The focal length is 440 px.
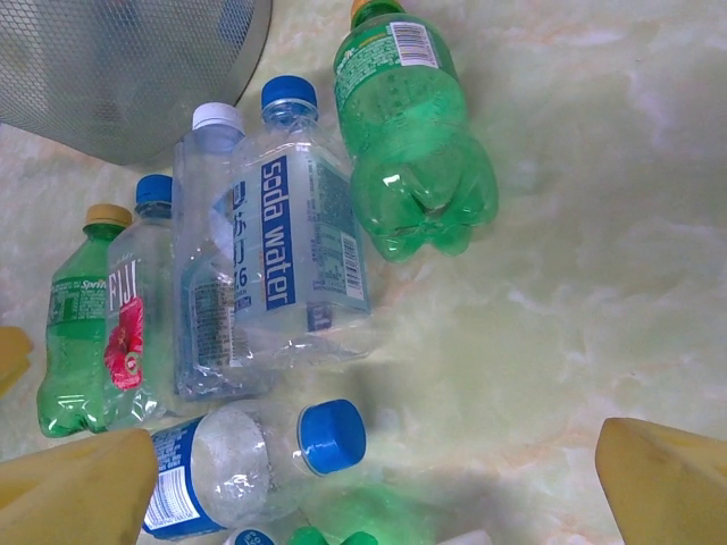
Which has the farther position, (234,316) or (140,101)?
(140,101)

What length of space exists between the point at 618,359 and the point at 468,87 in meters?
0.154

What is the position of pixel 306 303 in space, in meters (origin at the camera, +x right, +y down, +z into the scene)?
(-0.026, 0.013, 0.190)

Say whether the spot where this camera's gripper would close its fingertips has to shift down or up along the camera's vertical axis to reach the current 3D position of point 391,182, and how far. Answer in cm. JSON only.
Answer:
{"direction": "up", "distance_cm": 7.2}

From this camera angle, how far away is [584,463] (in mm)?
174

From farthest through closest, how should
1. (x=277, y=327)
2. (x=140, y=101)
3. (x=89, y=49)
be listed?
(x=140, y=101)
(x=89, y=49)
(x=277, y=327)

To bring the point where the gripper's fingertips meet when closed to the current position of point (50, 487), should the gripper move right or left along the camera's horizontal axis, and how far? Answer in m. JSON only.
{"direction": "left", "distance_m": 0.051}

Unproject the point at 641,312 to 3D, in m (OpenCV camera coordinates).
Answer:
(0.110, 0.016, 0.176)

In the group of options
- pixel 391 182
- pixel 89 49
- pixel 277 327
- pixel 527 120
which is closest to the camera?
pixel 391 182

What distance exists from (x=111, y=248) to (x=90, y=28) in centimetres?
12.5

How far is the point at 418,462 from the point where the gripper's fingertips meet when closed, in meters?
0.128

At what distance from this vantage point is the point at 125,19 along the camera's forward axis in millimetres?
250

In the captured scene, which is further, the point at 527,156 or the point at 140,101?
the point at 140,101

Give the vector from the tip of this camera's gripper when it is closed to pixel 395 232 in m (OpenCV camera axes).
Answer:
(0.010, -0.053, 0.085)

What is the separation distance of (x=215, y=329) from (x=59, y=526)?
156mm

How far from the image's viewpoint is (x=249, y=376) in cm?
22.4

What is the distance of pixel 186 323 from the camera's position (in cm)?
23.1

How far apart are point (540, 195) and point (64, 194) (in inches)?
17.88

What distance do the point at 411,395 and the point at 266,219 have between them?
11.0 cm

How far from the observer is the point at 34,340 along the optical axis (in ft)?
1.336

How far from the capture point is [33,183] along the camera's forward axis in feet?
1.579

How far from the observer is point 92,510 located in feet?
0.249

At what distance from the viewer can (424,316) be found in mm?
221

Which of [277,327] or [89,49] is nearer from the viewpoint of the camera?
[277,327]

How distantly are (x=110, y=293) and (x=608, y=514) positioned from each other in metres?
0.282

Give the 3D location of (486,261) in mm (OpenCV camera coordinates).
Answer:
(57, -6, 212)

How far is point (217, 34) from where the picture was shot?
29.5 centimetres
